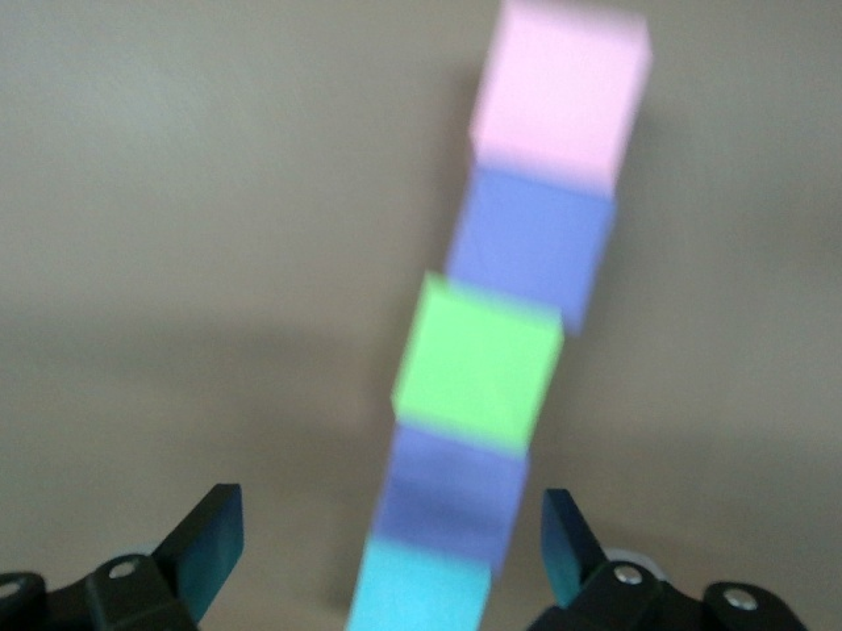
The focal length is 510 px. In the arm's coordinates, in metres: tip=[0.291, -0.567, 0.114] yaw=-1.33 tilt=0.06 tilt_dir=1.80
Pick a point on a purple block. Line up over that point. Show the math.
Purple block: at (451, 493)
Going straight down, the gripper lands at: (410, 448)
Gap right in the picture ≈ 0.019 m
Gap up in the picture ≈ -0.020 m
Picture right, in the arm's axes = (cos(yaw), sin(yaw)) = (cos(-1.33), sin(-1.33)) = (0.238, -0.971)
Picture up, in the arm's axes = (-sin(yaw), cos(yaw)) = (0.971, 0.238)
Move = gap right × picture right + gap up × picture up = 0.019 × (0.238, -0.971) + (-0.020) × (0.971, 0.238) = (-0.015, -0.023) m
Goal = tip + move = (0.291, -0.567) + (-0.015, -0.023) = (0.276, -0.590) m
Length of the move = √((-0.015)² + (-0.023)²) = 0.027 m
Lined up before moving (within 0.02 m)? 0.027 ≥ 0.02, so no
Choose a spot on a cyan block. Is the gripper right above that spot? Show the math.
Cyan block: at (411, 588)
Going straight down, the gripper lands at: (410, 448)
Gap right in the picture ≈ -0.001 m
Gap up in the picture ≈ -0.067 m
Picture right, in the arm's axes = (cos(yaw), sin(yaw)) = (cos(-1.33), sin(-1.33)) = (0.238, -0.971)
Picture up, in the arm's axes = (-sin(yaw), cos(yaw)) = (0.971, 0.238)
Move = gap right × picture right + gap up × picture up = -0.001 × (0.238, -0.971) + (-0.067) × (0.971, 0.238) = (-0.065, -0.015) m
Goal = tip + move = (0.291, -0.567) + (-0.065, -0.015) = (0.226, -0.582) m
Length of the move = √((-0.065)² + (-0.015)²) = 0.067 m
Lined up (within 0.02 m)? 0.067 ≥ 0.02, so no
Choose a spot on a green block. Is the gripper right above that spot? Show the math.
Green block: at (480, 355)
Going straight down, the gripper lands at: (410, 448)
Gap right in the picture ≈ 0.031 m
Gap up in the picture ≈ 0.042 m
Picture right, in the arm's axes = (cos(yaw), sin(yaw)) = (cos(-1.33), sin(-1.33)) = (0.238, -0.971)
Picture up, in the arm's axes = (-sin(yaw), cos(yaw)) = (0.971, 0.238)
Move = gap right × picture right + gap up × picture up = 0.031 × (0.238, -0.971) + 0.042 × (0.971, 0.238) = (0.048, -0.020) m
Goal = tip + move = (0.291, -0.567) + (0.048, -0.020) = (0.339, -0.587) m
Length of the move = √(0.048² + (-0.020)²) = 0.052 m
Lined up (within 0.02 m)? 0.052 ≥ 0.02, so no
